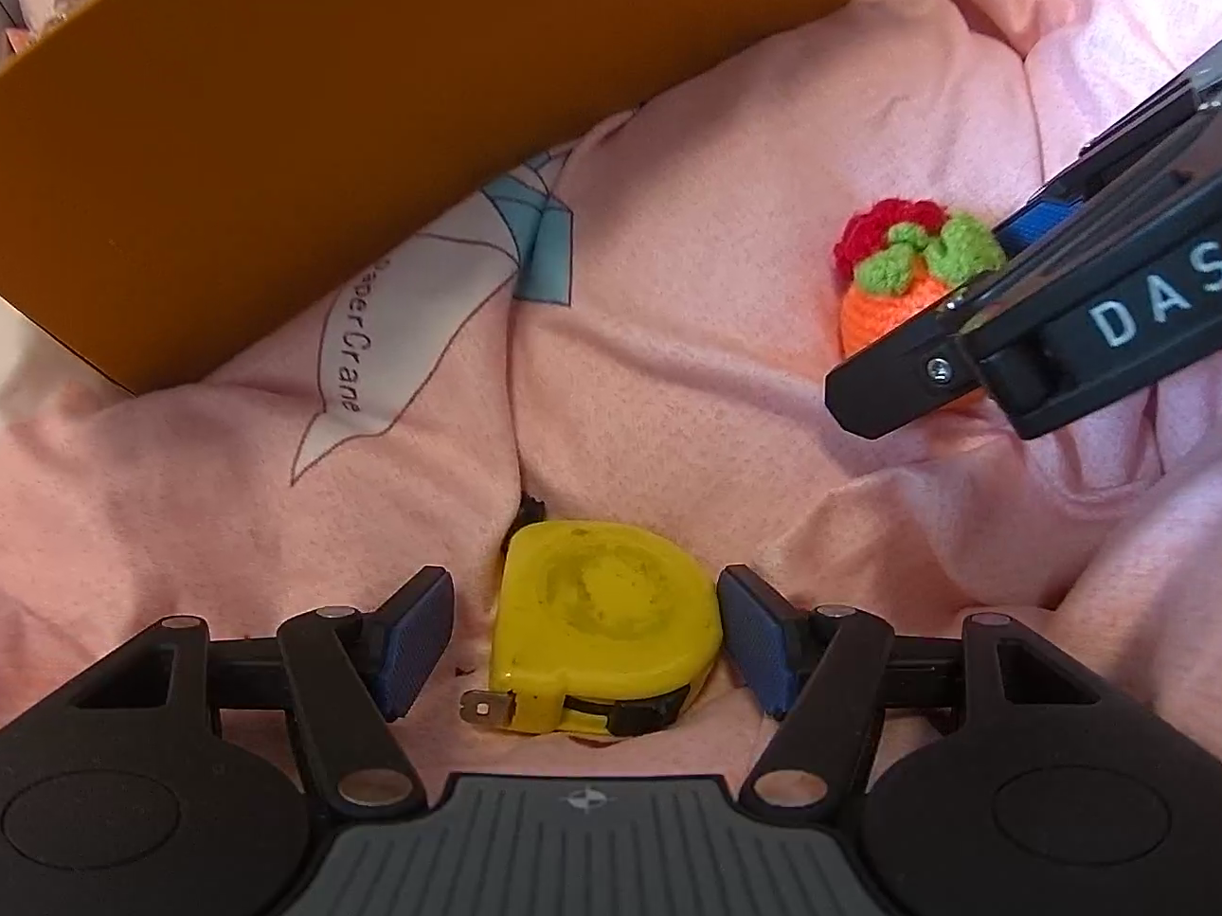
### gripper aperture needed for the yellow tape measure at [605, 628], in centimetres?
~4.6 cm

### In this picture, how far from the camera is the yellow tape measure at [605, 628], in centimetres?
~14.1 cm

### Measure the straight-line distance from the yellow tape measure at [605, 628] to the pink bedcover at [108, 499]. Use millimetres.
~115 mm

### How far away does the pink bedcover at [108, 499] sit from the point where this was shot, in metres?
~0.134 m

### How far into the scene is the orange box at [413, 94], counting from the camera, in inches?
~5.9 in

